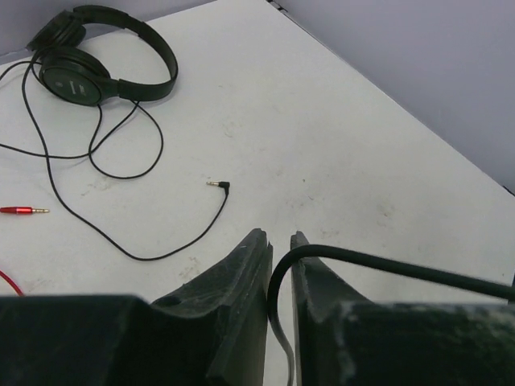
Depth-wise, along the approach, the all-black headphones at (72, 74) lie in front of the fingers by 26 cm.
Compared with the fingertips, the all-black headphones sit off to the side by 24 cm to the left.
